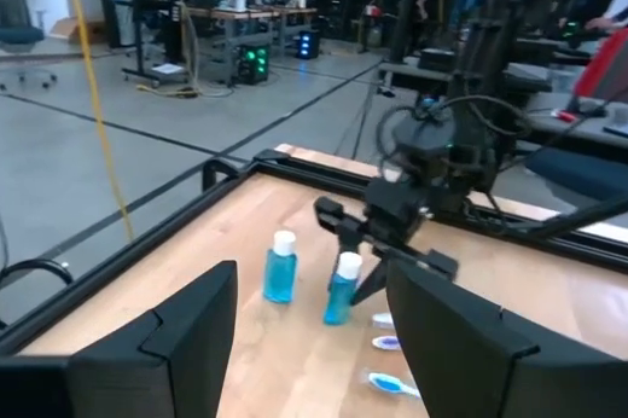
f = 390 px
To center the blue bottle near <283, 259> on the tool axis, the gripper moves 0.1 cm left and 15.3 cm down.
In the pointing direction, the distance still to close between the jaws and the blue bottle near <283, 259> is 29.6 cm.
